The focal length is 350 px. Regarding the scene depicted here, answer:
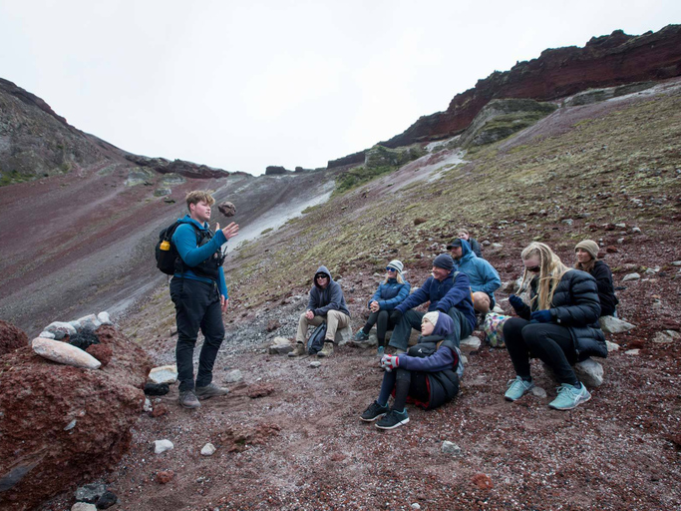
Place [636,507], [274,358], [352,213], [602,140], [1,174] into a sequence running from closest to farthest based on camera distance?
1. [636,507]
2. [274,358]
3. [602,140]
4. [352,213]
5. [1,174]

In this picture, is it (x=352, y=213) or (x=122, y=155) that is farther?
(x=122, y=155)

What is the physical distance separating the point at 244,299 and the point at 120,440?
943 centimetres

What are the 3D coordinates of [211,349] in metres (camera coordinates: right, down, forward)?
(-1.84, 1.34, 4.99)

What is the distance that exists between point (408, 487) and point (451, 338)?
80.0 inches

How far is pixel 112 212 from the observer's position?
40724 millimetres

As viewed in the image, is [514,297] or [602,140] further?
[602,140]

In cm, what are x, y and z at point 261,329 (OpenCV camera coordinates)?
(-205, 192, 910)

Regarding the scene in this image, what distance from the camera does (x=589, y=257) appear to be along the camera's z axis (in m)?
5.23

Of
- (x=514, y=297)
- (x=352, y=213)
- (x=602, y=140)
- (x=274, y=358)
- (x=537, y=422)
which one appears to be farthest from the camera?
(x=352, y=213)

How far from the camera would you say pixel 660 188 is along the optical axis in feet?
34.8

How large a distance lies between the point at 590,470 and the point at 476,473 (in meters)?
0.89

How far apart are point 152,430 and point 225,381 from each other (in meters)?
1.87

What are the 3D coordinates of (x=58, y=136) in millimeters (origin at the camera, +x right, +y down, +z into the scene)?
(-42626, -17970, 52120)

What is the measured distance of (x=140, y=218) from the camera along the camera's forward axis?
130ft

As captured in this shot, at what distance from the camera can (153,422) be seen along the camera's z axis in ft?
14.2

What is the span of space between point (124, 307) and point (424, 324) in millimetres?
19058

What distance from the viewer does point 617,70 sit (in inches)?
1669

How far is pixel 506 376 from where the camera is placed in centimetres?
482

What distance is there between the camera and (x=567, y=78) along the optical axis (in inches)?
1845

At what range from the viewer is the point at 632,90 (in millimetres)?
31997

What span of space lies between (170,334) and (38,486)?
864cm

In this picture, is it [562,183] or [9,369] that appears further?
[562,183]
